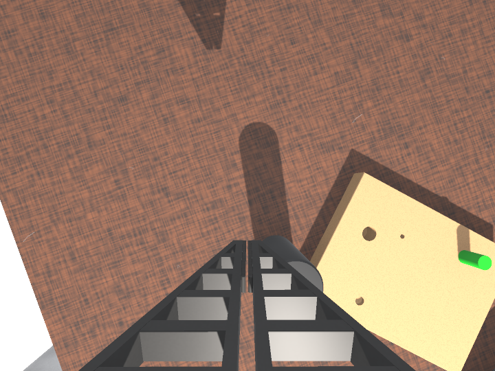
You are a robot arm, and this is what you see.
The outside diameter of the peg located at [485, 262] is 1.4 centimeters.
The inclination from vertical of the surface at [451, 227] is 90 degrees.
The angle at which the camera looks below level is 87 degrees.
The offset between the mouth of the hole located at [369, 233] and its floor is 1.5 centimeters.
